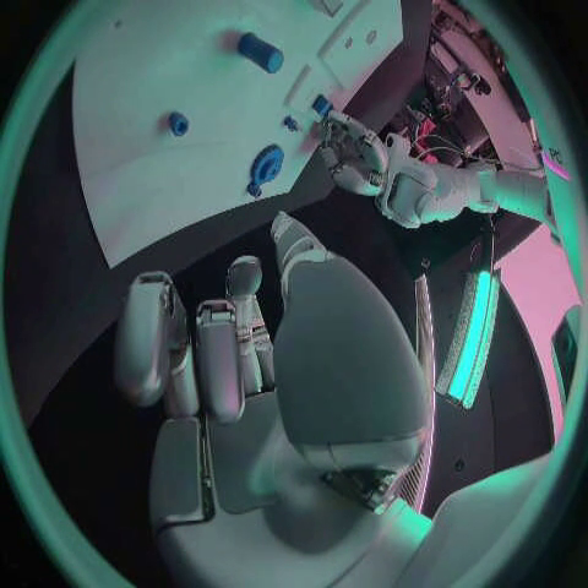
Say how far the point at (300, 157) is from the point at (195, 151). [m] 0.24 meters
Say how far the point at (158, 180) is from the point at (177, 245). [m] 0.12 meters
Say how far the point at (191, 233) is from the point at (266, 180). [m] 0.14 meters
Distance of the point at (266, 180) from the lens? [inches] 10 inches
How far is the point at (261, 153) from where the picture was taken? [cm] 21 centimeters
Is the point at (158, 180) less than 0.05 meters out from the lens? no
